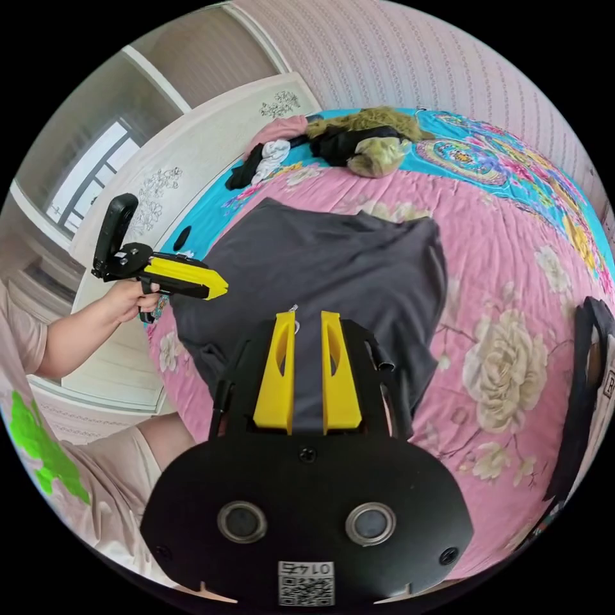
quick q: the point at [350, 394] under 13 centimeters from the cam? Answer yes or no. yes
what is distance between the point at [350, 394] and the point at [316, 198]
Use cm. 47 centimeters
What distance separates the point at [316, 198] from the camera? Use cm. 40 centimeters
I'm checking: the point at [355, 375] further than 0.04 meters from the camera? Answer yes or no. yes
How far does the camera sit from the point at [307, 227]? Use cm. 36 centimeters
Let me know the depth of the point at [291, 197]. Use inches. 18 inches
